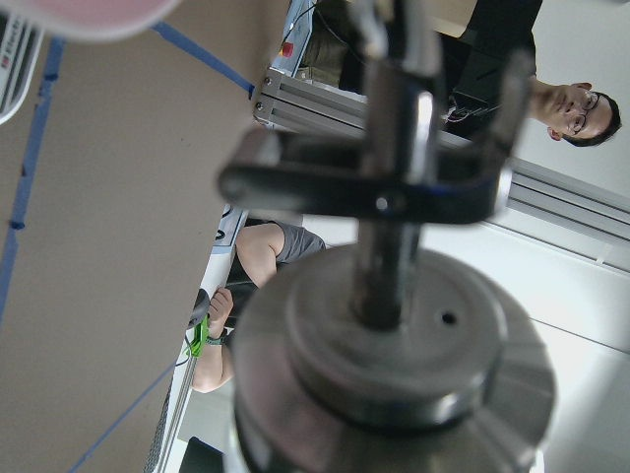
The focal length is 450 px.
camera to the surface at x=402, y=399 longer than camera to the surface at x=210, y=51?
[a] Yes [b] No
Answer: b
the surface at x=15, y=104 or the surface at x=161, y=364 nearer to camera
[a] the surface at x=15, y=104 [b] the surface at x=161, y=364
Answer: a
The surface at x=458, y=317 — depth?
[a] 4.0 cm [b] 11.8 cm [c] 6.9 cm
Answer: b
